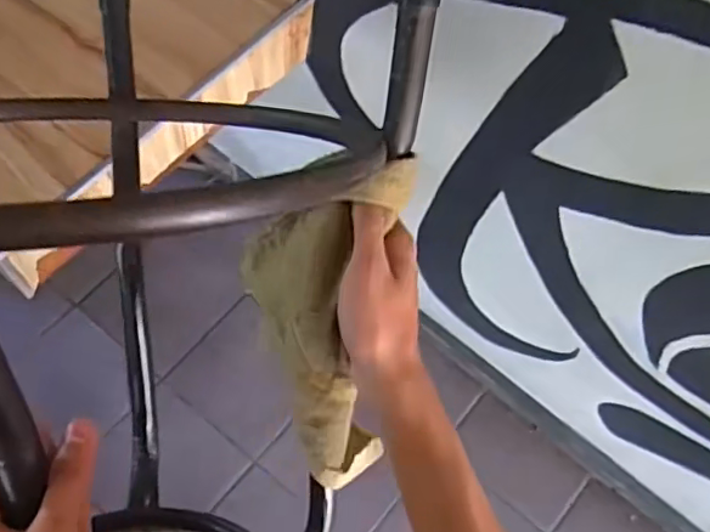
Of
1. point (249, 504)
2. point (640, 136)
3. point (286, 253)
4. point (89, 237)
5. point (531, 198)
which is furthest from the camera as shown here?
point (249, 504)

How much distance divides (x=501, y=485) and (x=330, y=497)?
1095mm

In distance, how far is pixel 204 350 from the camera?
1510 millimetres

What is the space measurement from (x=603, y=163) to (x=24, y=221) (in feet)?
2.60

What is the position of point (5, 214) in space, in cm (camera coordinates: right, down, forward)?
(-12.2, -1.8, 23.1)

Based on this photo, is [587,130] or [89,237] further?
[587,130]

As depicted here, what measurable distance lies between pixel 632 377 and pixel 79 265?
3.035 feet

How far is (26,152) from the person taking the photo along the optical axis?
0.87 m

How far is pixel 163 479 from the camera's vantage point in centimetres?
148.3

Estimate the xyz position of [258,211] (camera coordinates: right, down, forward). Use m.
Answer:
(-0.041, -0.022, 0.285)

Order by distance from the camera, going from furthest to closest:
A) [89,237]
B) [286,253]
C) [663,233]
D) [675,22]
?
1. [663,233]
2. [675,22]
3. [286,253]
4. [89,237]

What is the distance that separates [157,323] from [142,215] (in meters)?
1.30

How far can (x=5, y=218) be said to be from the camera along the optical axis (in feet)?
0.76

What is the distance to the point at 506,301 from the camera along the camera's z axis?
4.216 ft

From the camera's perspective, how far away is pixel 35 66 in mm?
952

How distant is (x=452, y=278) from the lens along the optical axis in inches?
53.28

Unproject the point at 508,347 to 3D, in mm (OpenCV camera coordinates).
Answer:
(312, 171, 1402)

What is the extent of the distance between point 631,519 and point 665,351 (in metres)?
0.57

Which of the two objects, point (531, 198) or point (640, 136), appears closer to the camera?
point (640, 136)

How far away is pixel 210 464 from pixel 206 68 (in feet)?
2.88

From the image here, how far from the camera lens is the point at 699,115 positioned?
76.9 centimetres

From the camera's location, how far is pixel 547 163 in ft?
3.17

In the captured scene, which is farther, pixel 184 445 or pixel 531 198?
pixel 184 445
